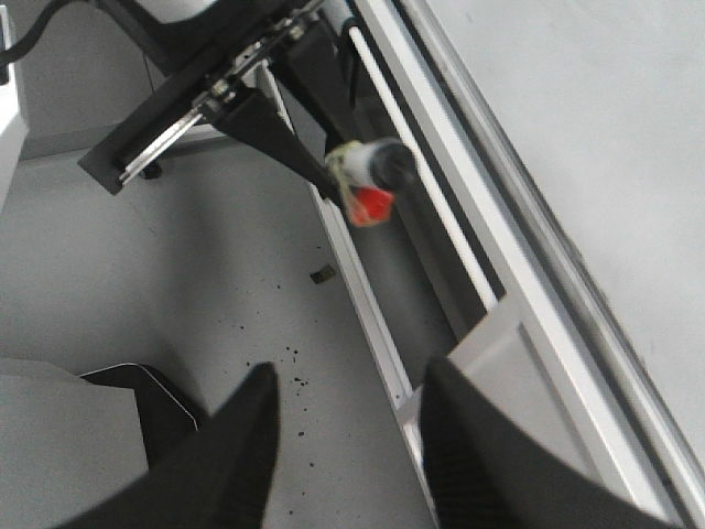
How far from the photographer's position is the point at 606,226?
0.258 metres

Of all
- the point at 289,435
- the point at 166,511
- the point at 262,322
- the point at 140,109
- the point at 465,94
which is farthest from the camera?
the point at 262,322

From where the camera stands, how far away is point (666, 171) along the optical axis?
0.219m

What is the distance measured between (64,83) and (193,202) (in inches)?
14.15

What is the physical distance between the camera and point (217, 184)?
1.288 m

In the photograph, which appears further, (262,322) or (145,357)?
(262,322)

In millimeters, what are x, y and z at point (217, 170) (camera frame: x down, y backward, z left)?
(-200, -1306, 337)

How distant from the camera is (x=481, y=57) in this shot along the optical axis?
32.0cm

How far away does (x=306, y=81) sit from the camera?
0.221 m

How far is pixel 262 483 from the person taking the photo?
94 mm

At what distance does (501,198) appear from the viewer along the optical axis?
1.113 feet

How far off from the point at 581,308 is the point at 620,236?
51mm

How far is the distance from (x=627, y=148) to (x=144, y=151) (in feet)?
0.672

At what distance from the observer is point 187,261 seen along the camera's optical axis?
1.183 meters

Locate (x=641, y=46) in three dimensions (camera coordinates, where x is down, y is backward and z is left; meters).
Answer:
(-0.082, -0.216, -0.113)

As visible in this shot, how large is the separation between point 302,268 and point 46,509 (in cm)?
72.3

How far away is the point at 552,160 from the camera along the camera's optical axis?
0.282 meters

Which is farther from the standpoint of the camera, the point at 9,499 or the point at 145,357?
the point at 145,357

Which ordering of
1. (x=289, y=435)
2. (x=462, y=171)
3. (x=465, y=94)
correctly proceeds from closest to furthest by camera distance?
(x=465, y=94)
(x=462, y=171)
(x=289, y=435)

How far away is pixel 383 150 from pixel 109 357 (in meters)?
1.010

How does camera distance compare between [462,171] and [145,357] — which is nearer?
[462,171]

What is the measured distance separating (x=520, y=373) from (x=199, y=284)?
902 millimetres

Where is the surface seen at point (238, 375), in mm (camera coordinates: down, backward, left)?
(242, -1071, 235)
